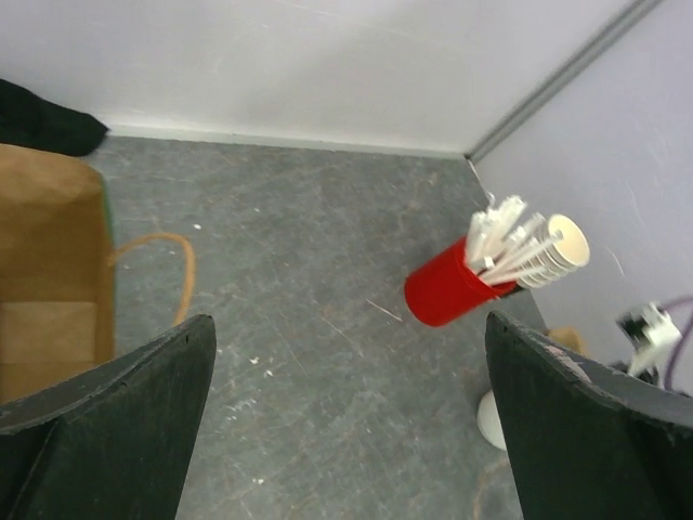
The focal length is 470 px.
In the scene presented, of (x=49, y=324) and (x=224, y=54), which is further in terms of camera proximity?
(x=224, y=54)

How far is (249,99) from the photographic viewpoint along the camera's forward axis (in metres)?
0.72

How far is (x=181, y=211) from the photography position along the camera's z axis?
0.65 meters

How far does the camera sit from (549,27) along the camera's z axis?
77.7 centimetres

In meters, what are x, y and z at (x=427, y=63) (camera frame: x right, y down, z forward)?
(0.133, -0.323, 0.766)

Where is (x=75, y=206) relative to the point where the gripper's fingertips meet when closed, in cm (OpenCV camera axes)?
(-20.9, -6.0, 21.2)

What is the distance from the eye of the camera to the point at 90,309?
538mm

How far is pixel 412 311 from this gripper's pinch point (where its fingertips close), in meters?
0.64

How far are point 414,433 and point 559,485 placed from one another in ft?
2.02

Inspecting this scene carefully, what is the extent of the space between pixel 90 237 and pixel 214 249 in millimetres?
251

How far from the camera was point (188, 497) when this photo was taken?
19.87 inches

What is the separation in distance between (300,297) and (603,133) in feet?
2.06

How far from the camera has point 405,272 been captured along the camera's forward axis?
2.636 ft

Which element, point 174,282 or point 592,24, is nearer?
point 174,282

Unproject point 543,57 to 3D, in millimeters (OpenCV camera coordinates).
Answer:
(358, -368, 843)

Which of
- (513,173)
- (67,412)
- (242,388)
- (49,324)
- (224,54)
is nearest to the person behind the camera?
(67,412)

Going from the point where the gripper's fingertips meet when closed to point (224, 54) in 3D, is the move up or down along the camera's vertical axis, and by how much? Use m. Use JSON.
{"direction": "up", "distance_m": 0.296}

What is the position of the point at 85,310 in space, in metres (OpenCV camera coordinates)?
(-0.298, 0.057, 0.534)

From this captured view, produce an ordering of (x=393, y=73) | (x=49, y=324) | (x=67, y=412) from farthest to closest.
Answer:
1. (x=393, y=73)
2. (x=49, y=324)
3. (x=67, y=412)

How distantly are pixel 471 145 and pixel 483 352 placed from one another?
0.48 metres

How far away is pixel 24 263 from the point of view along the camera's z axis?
0.44 meters

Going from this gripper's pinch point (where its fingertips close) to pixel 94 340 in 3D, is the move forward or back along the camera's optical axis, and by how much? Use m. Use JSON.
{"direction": "forward", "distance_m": 0.376}

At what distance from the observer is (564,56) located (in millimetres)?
862

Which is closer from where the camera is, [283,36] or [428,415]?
[283,36]

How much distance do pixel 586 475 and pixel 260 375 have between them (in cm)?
55.4

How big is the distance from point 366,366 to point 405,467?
14.6cm

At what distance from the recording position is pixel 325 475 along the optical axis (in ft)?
1.92
